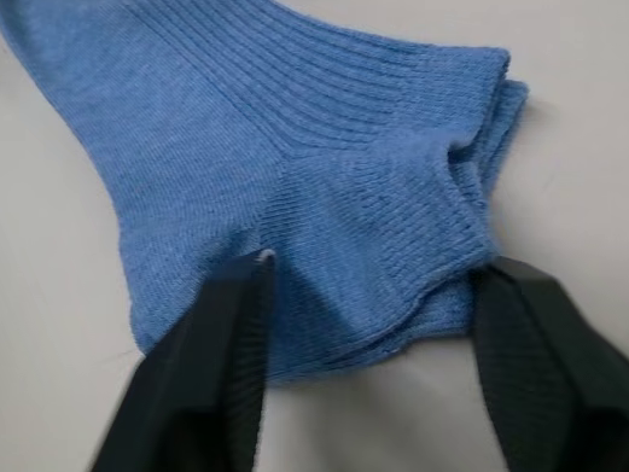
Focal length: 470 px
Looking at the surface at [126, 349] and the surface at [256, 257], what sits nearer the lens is the surface at [256, 257].
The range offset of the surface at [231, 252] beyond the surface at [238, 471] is 4 cm.
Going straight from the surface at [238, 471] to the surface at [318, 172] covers 6 cm.
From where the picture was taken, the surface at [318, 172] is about 11 cm away.
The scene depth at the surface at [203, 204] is 12 cm.
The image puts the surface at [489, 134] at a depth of 10 cm.
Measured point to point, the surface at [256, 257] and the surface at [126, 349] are 5 cm apart.
